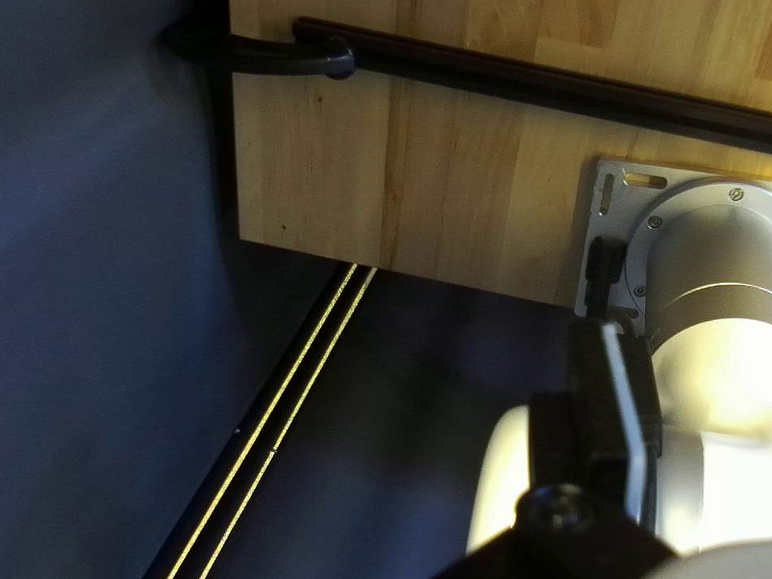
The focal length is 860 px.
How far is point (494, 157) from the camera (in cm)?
57.2
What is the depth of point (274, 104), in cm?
57.3
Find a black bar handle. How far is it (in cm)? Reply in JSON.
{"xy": [202, 45], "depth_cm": 51.9}
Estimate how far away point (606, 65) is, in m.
0.528
